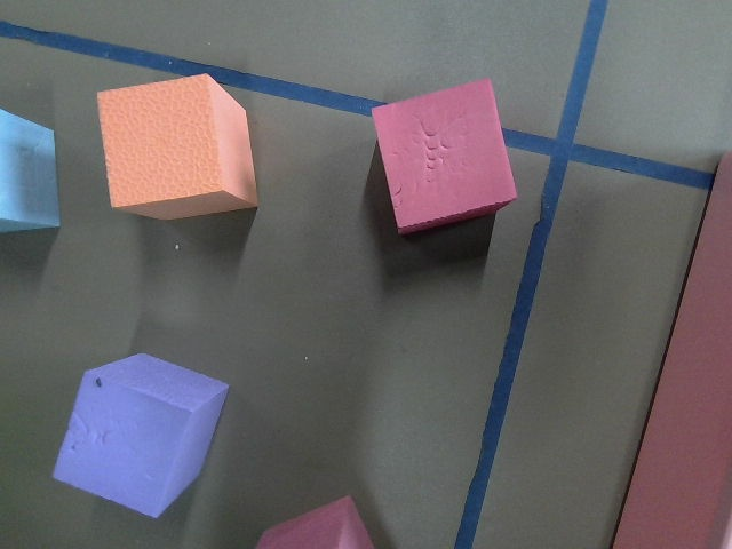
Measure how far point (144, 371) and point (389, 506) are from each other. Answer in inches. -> 6.5 in
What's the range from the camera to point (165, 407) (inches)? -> 10.6 in
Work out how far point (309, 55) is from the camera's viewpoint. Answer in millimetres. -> 321 mm
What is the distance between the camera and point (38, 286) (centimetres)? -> 33.4 cm
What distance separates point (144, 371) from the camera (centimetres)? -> 29.9 cm
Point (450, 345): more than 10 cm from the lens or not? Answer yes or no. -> yes
